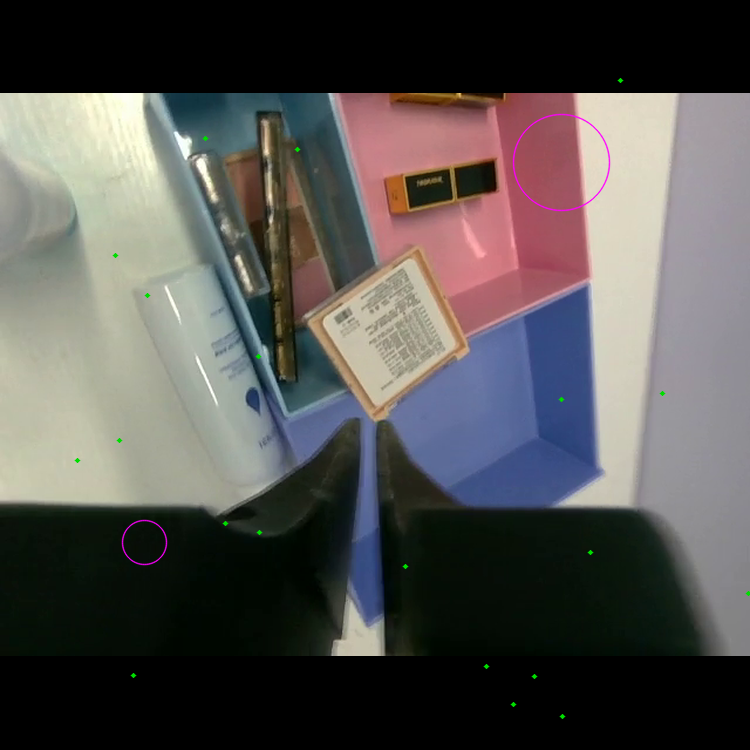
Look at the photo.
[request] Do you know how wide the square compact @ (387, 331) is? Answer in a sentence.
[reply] The breadth of the square compact @ (387, 331) is about 7.0cm.
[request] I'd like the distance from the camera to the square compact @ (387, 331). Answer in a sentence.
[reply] Relative to the camera, the square compact @ (387, 331) sits at a depth of 23.8cm.
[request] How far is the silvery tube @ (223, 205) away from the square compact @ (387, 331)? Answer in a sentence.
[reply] The segment joining the silvery tube @ (223, 205) and the square compact @ (387, 331) has a length of 9.7cm.
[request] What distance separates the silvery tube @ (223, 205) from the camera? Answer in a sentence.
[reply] The silvery tube @ (223, 205) lies at roughly 20.0cm from the camera.
